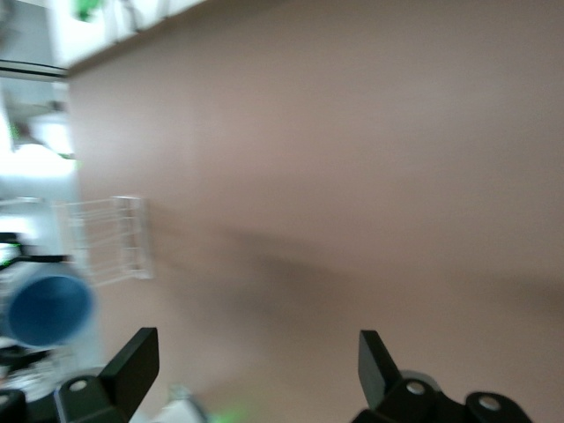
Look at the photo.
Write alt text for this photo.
A blurry wrist-camera view shows black gripper fingers over a plain brownish surface, with a blue cup-like object and a white wire rack at the left.
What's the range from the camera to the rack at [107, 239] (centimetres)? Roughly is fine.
105
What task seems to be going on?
Possibly handling or tidying dishes
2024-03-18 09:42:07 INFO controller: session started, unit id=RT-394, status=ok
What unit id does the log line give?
The log line gives the unit id RT-394.
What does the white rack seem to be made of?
It seems to be made of white or white-coated wire.
